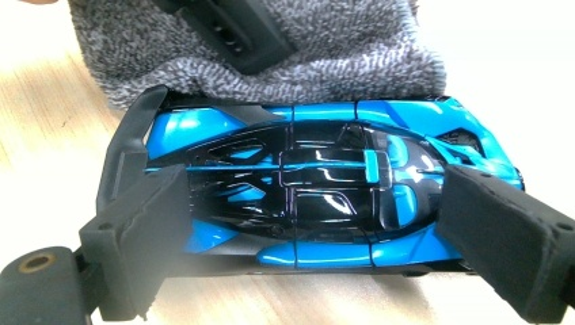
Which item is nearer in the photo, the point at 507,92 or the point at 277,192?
the point at 277,192

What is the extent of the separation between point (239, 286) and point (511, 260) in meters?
0.089

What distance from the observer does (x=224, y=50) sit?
0.104 metres

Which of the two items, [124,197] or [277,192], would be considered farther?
[277,192]

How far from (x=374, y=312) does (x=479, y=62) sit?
0.133 meters

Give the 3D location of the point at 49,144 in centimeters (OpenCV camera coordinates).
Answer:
(-11.6, -0.9, 14.2)

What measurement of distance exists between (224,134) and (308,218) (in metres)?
0.044

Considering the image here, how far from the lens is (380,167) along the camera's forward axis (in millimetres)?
96

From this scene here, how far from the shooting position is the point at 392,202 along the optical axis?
98mm

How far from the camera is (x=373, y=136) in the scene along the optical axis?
10.5cm

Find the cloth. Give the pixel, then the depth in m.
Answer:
(326, 46), 0.113 m

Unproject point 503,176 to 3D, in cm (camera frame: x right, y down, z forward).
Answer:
(7.4, 0.5, 10.0)

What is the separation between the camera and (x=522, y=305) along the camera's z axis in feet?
0.206

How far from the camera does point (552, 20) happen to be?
15.9cm

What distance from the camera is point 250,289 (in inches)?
4.51

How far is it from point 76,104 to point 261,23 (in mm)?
114

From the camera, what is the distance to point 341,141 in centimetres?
10.0

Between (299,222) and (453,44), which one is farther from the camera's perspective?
(453,44)
